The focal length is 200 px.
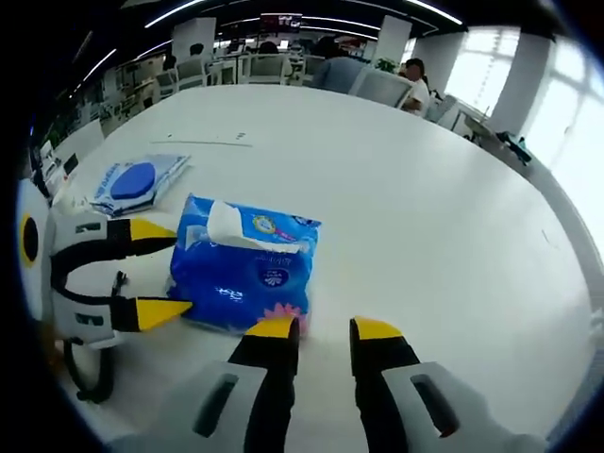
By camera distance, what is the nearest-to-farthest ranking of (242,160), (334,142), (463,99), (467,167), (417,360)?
(417,360), (242,160), (334,142), (467,167), (463,99)

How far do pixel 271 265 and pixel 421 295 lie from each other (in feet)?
0.509

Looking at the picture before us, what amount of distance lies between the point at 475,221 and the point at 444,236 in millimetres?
117

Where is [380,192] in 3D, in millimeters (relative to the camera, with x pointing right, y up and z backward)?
(88, 55, -276)

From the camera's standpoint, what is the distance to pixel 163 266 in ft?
0.513

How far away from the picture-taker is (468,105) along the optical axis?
211.1 cm

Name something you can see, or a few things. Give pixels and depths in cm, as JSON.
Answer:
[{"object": "smooth white worktop", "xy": [396, 198], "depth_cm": 27.5}, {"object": "glossy blue tissue pack", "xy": [243, 278], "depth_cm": 12.3}]

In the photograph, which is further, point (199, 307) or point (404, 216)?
point (404, 216)

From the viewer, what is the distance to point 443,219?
266 millimetres

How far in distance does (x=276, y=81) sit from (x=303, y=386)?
268.1 centimetres

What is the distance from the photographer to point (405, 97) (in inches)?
40.54

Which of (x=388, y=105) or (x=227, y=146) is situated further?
(x=388, y=105)

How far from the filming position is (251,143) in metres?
0.316

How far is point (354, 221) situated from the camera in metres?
0.233

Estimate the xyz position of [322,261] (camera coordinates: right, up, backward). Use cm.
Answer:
(0.2, -3.0, -19.2)

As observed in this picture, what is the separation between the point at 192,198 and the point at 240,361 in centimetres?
13.4

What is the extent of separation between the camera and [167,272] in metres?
0.154

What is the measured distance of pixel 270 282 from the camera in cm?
12.5
